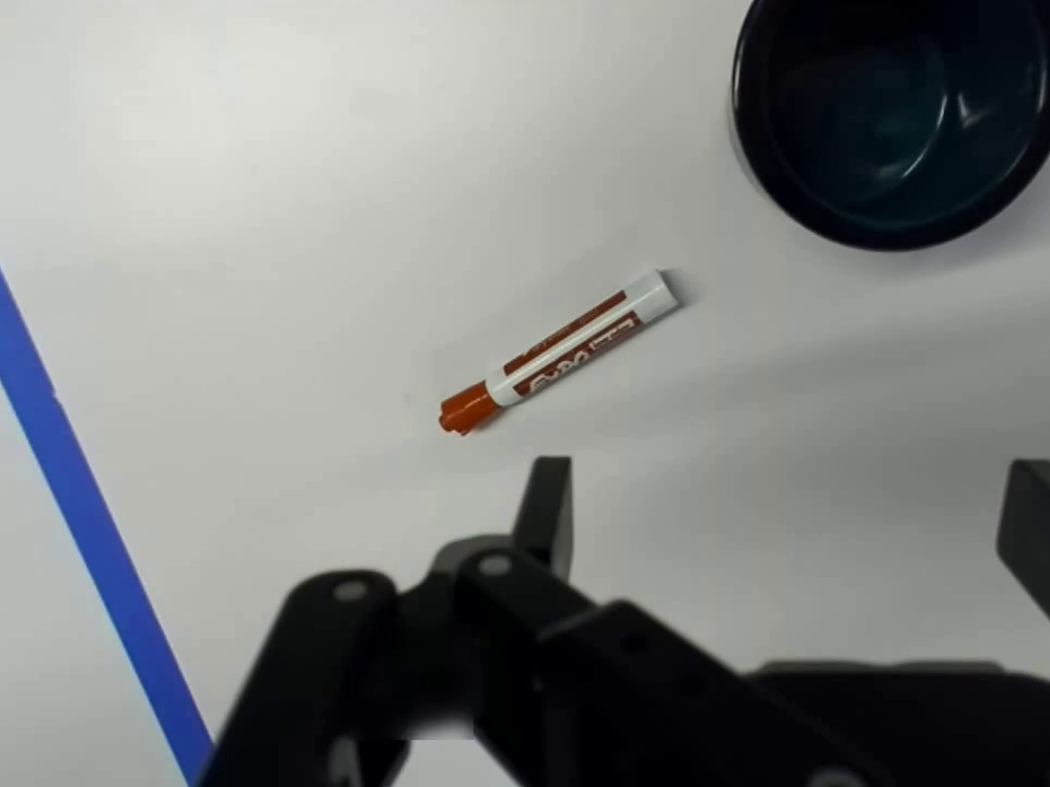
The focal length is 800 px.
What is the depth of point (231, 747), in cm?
8.2
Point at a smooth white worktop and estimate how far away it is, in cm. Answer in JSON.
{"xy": [258, 242], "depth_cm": 35.8}
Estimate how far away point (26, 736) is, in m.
0.43
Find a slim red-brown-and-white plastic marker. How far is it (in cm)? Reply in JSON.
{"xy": [558, 351], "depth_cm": 35.8}
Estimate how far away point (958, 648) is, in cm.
40.2
